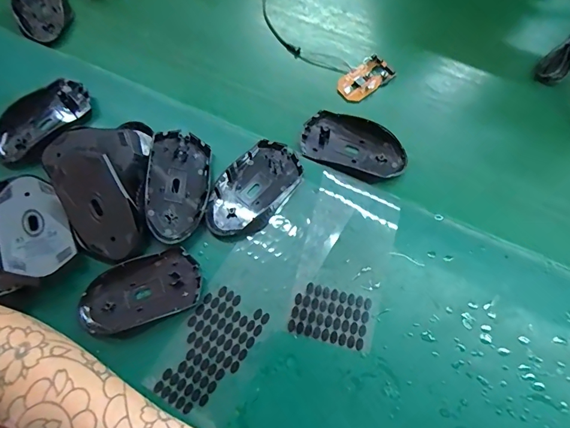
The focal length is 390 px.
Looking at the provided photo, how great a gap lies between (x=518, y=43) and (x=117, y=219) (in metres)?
0.636

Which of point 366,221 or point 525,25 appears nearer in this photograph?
point 366,221

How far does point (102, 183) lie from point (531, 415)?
433 millimetres

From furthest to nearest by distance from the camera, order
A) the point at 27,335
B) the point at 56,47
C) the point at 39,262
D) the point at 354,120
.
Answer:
the point at 56,47
the point at 354,120
the point at 39,262
the point at 27,335

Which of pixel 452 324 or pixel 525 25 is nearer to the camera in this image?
pixel 452 324

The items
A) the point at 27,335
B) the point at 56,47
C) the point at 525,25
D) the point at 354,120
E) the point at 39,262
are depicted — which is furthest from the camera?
the point at 525,25

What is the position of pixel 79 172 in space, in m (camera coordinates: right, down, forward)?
(-0.191, -0.038, 0.363)

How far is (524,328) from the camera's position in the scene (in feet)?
1.189

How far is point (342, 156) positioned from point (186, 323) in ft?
0.772

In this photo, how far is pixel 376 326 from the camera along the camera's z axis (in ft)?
1.191

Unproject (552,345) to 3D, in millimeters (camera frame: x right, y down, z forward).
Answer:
(244, 120, 358)

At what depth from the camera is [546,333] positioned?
1.183 feet

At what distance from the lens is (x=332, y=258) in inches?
15.08

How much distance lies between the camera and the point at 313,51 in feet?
1.584

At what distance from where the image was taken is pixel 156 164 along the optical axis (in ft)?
1.285

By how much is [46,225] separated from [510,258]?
446 millimetres

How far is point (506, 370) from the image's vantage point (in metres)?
0.351

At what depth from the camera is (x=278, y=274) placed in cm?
38.0

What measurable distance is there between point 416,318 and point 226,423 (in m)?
0.194

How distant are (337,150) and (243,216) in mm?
128

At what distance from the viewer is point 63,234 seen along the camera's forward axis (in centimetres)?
37.4

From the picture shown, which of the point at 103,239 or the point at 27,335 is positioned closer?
the point at 27,335

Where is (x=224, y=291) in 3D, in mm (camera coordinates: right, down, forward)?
(-58, 75, 378)
